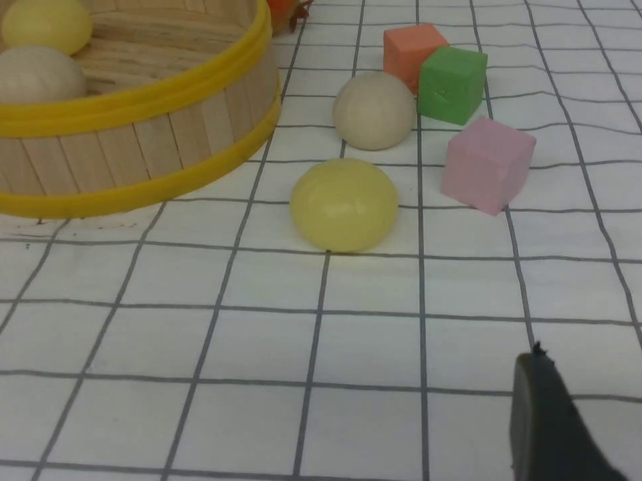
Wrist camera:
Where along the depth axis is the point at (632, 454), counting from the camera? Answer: 0.216 m
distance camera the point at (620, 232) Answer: 0.301 m
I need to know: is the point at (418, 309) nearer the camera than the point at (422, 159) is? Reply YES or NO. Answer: YES
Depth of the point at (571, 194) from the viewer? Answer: 0.325 m
